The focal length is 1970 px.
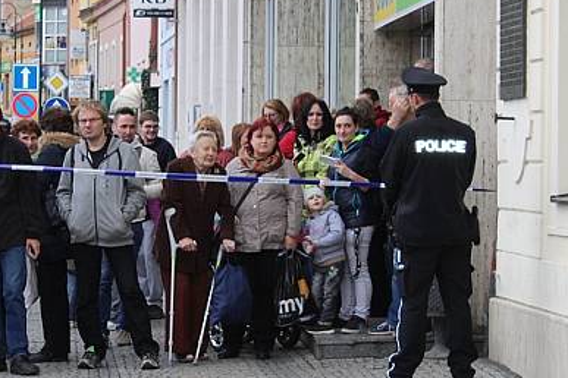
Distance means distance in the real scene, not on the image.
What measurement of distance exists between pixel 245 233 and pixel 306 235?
0.50 meters

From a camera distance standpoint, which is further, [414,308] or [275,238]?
[275,238]

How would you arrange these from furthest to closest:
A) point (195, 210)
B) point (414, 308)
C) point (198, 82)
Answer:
point (198, 82) → point (195, 210) → point (414, 308)

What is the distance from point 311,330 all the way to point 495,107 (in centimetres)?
230

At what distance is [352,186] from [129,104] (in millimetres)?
3363

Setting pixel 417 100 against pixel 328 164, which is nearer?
pixel 417 100

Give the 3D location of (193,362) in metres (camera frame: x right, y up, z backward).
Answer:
(-0.67, -1.28, -14.61)

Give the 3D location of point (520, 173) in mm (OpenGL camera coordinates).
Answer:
(1610, 107, -13559)

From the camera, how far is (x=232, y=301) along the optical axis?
573 inches

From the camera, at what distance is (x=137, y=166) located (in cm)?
1428

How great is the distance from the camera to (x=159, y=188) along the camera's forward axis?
15208mm

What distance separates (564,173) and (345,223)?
8.53 ft

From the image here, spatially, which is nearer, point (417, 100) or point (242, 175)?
point (417, 100)

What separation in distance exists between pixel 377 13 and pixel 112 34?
191 feet

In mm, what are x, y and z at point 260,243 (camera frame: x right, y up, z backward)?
(-174, -407, -14631)

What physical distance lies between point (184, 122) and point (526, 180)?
3136cm

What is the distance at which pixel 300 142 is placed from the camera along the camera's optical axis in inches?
629

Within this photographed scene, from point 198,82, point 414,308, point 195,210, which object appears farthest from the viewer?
point 198,82

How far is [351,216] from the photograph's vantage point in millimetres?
14861

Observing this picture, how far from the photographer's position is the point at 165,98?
180 feet

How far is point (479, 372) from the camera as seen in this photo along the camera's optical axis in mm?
13384

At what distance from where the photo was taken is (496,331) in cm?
1384

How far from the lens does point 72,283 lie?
16.7m
